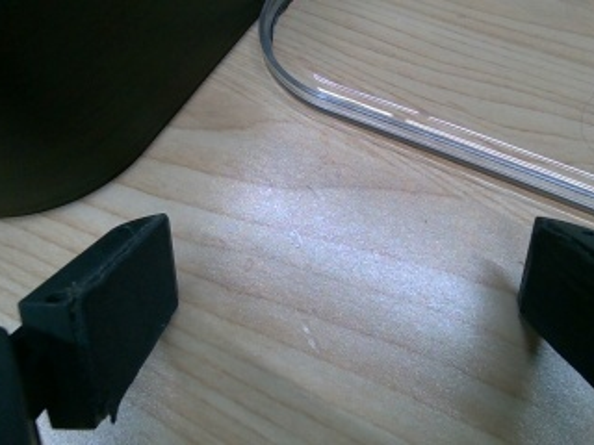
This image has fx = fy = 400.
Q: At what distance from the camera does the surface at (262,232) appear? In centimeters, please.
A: 11.0 centimetres
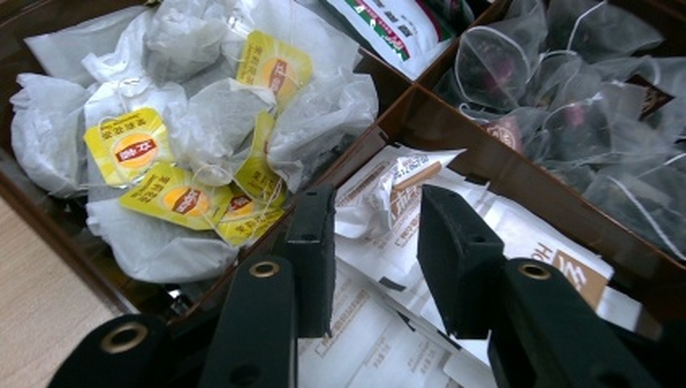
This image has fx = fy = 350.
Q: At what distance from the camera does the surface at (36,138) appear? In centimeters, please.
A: 12.4 centimetres
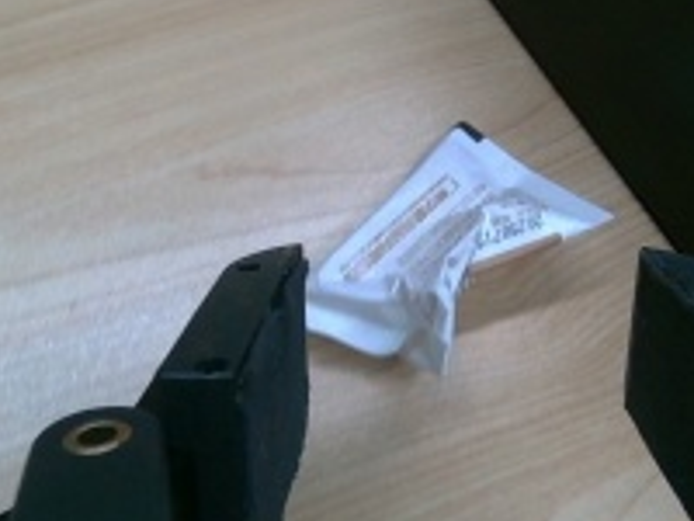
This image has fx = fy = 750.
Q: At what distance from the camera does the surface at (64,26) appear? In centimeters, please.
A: 17.6 centimetres
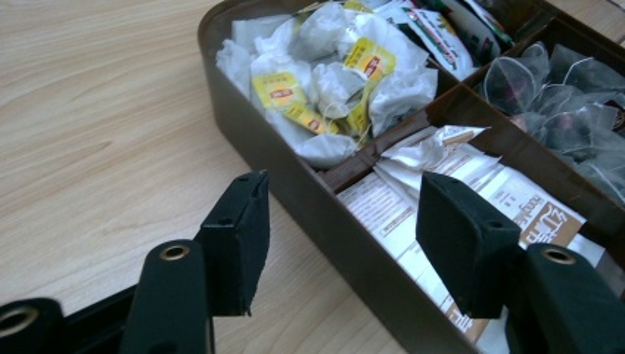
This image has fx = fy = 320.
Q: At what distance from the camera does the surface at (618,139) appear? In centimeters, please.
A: 19.7 centimetres
